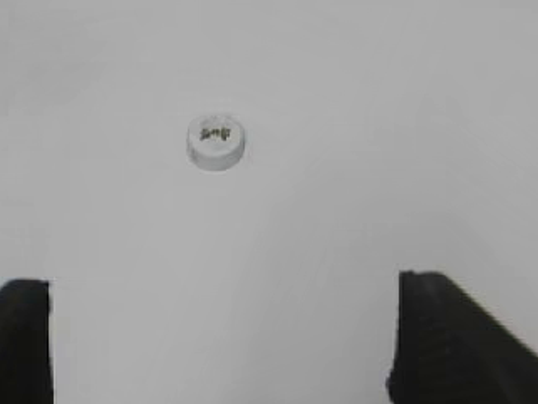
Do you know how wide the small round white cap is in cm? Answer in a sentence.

The span of the small round white cap from edge to edge is 3.0 centimeters.

